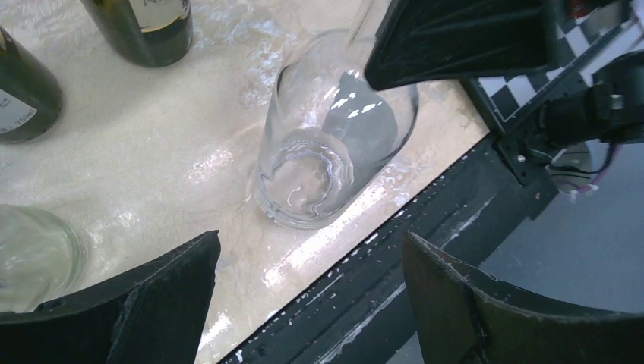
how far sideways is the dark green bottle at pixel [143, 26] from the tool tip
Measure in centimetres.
left 12.1

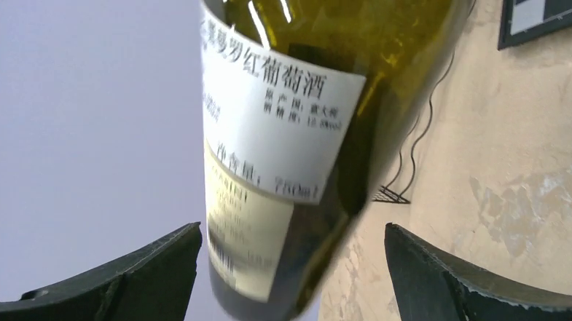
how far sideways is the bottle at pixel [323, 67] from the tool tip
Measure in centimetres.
right 1.1

